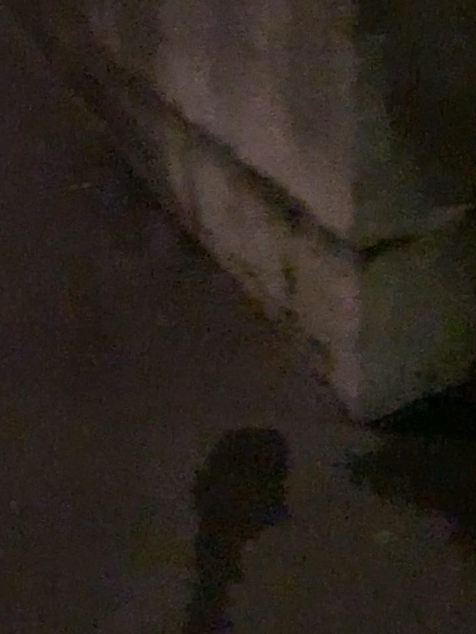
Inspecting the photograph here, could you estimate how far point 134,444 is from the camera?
71.3 inches

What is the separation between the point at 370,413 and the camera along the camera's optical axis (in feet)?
5.88

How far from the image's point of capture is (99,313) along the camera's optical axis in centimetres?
208

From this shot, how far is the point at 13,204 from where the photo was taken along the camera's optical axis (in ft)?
7.80

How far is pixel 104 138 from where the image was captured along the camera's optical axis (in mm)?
2550

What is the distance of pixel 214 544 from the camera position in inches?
64.8

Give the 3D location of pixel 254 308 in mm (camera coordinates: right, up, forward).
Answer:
(31, 16, 2020)

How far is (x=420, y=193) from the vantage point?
161cm

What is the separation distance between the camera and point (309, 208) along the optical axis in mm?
1731

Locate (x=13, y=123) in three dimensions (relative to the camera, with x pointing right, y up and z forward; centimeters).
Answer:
(-57, 49, 265)

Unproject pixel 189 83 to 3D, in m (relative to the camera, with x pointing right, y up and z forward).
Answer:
(-0.09, 0.44, 1.97)

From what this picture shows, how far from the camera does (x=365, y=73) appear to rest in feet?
4.90

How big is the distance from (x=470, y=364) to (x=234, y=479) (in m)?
0.47
